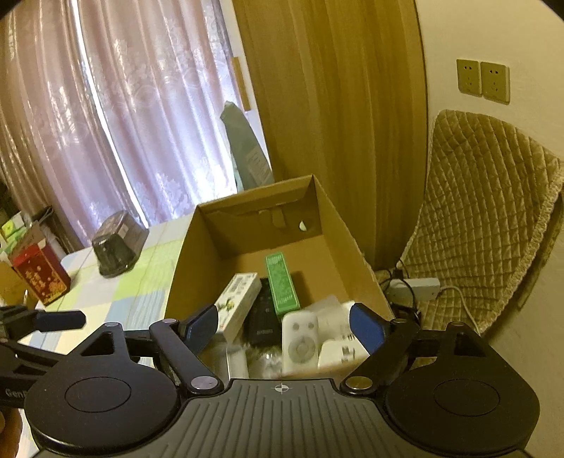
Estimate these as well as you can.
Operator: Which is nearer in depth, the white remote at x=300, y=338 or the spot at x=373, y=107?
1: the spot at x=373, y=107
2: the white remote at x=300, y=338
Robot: 2
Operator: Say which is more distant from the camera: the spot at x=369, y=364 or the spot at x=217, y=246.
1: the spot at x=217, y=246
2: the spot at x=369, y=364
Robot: 1
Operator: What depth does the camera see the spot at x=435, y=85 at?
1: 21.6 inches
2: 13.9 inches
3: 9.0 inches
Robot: 1
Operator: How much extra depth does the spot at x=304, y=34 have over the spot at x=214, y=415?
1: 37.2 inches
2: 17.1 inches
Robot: 2
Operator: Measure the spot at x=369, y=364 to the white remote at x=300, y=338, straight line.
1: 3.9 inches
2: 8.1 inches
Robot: 2
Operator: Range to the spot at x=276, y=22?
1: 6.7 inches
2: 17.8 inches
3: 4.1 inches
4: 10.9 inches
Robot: 2
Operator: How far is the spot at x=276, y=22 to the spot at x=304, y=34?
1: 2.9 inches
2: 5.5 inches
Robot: 1
